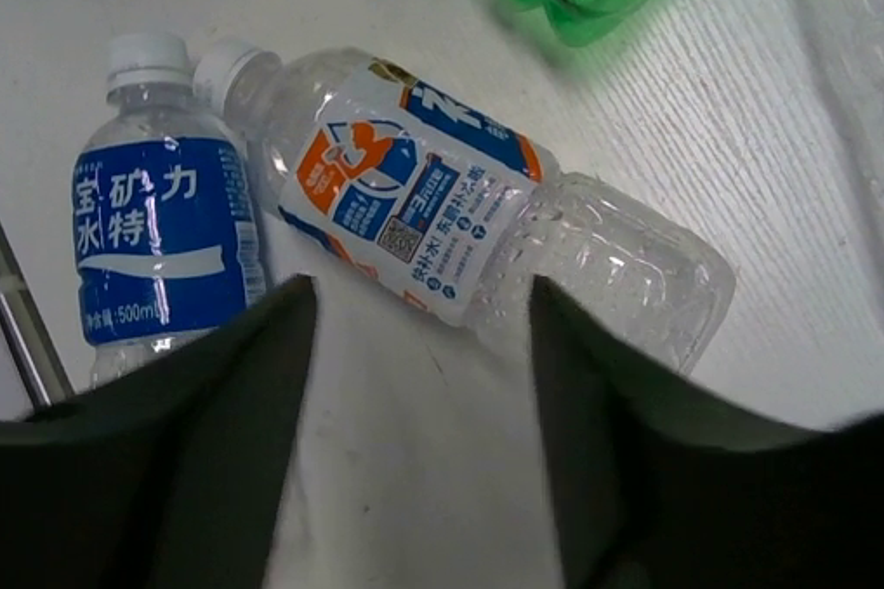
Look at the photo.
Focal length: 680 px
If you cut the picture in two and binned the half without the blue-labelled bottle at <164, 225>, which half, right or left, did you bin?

right

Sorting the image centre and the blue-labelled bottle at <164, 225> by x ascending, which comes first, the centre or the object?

the object

